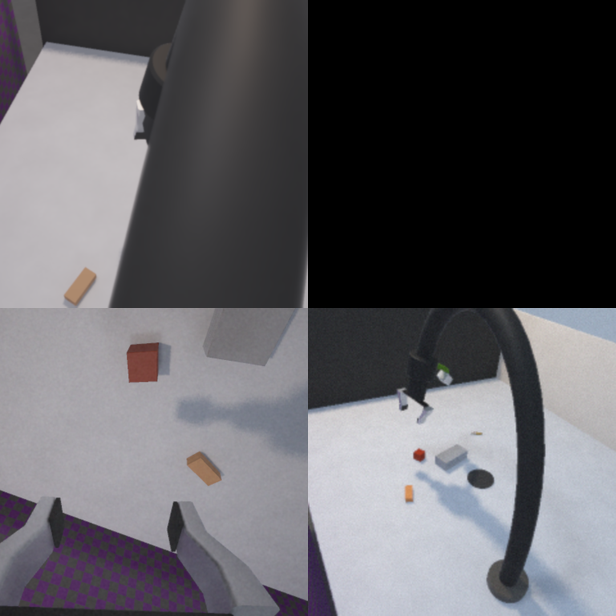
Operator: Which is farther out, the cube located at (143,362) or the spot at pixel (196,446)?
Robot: spot at pixel (196,446)
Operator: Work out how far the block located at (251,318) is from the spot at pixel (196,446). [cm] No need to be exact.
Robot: 15
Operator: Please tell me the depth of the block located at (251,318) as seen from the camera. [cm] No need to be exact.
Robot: 19
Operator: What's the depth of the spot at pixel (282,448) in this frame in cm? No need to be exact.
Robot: 31
